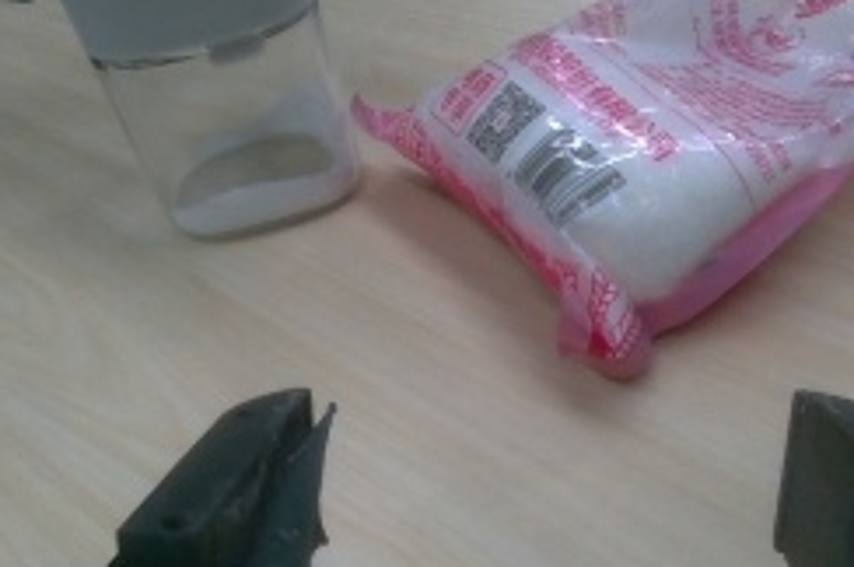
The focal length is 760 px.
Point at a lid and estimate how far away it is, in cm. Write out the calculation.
Location: (148, 8)
Endpoints: (68, 12), (302, 12)
Span in the image = 302 - 68 = 234 px
Physical span: about 7.2 cm
Depth = focal length * physical span / span in the image = 760 * 7.2 / 234 = 23.4 cm
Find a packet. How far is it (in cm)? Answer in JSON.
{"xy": [645, 141], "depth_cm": 19.8}
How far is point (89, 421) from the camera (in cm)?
22.3
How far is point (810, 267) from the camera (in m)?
0.227
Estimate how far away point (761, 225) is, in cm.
20.1
